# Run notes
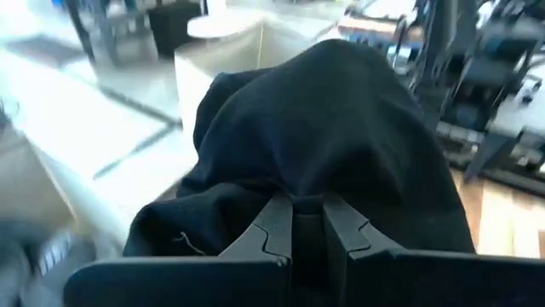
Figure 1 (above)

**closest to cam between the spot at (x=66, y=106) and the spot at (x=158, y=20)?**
The spot at (x=66, y=106)

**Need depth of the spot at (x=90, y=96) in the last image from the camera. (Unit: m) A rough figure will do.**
2.7 m

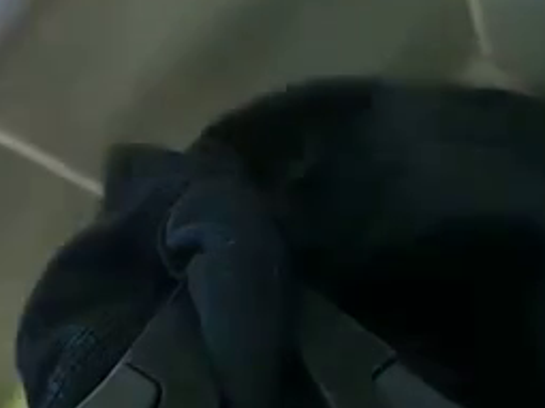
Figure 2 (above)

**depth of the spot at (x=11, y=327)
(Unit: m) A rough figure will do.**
0.2 m

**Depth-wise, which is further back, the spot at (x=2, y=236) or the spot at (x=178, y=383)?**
The spot at (x=2, y=236)

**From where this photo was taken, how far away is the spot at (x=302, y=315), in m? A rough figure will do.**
0.1 m

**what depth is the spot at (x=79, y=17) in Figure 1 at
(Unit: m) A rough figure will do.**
3.1 m

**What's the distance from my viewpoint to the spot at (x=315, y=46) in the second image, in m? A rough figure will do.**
0.2 m

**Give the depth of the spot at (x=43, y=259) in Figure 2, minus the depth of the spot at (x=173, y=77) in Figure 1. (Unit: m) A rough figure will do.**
-2.8 m

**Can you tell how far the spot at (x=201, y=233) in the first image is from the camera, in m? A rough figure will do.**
0.1 m

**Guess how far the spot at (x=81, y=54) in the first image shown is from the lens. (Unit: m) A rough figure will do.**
3.5 m

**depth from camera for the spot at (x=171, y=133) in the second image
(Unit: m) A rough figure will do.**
0.2 m

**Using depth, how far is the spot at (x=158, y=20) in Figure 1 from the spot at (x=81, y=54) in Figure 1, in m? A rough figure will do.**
1.3 m

